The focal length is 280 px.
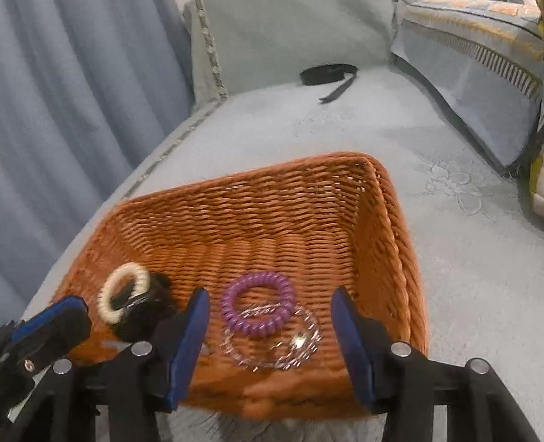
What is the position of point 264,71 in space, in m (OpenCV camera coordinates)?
(-0.028, -0.526, 0.895)

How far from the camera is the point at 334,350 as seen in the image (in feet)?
0.532

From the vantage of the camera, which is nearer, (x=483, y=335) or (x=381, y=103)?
(x=483, y=335)

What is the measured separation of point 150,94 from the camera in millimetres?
820

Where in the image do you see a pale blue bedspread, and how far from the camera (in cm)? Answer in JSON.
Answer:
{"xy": [478, 296], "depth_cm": 16.7}

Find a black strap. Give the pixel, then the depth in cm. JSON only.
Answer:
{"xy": [328, 76], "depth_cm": 76.0}

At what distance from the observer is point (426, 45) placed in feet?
1.661

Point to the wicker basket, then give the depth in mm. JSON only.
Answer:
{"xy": [320, 213], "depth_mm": 245}

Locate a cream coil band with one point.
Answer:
(122,292)

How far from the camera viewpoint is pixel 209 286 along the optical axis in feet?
0.750

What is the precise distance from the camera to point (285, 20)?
0.789 m

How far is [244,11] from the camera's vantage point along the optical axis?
0.800 m

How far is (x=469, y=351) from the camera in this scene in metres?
0.139

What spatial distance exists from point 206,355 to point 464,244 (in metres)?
0.232

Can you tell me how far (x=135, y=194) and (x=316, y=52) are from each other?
0.739 meters

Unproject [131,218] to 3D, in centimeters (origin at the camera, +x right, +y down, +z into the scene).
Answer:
(-16.0, -0.3, 29.3)

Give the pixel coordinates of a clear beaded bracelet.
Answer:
(271,343)

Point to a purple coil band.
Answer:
(259, 303)

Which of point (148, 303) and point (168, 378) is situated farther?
point (148, 303)

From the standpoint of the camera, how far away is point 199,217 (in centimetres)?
27.4

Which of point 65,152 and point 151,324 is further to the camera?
point 65,152

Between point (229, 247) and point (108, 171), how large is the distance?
59.9 cm

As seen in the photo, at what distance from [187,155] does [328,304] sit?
464 millimetres
